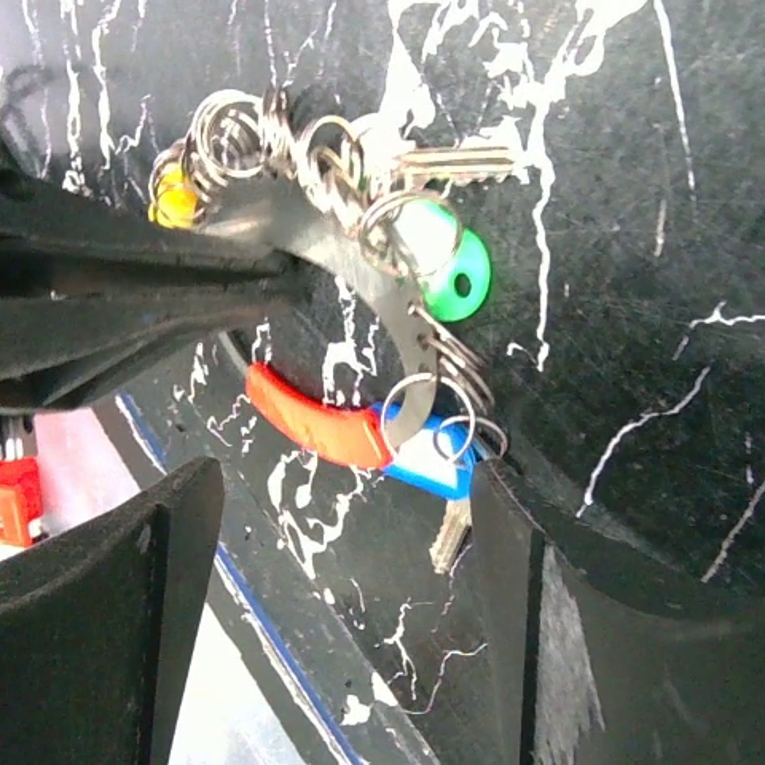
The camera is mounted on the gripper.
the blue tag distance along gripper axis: 2 cm
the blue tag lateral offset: 2 cm right
